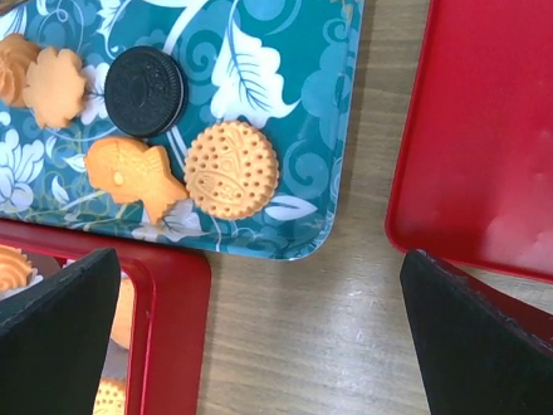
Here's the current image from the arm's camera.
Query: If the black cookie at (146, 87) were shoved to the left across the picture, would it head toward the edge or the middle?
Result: The edge.
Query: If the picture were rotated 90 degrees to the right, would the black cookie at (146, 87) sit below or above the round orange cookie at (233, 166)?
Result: Above.
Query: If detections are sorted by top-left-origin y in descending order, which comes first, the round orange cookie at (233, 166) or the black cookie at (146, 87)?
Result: The round orange cookie.
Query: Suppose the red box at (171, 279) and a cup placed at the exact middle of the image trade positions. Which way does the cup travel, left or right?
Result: Left.
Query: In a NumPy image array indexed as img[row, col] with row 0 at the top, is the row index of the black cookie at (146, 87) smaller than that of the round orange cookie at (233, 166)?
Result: Yes.
